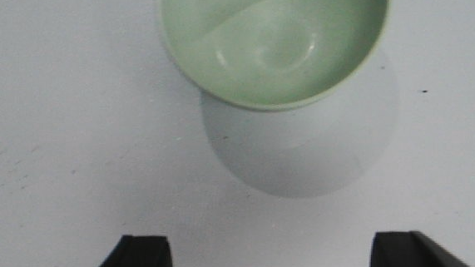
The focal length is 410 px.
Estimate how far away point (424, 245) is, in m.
0.10
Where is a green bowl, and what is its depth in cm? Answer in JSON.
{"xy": [266, 36], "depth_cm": 29.6}
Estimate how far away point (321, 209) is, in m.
0.27
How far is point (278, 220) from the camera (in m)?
0.27
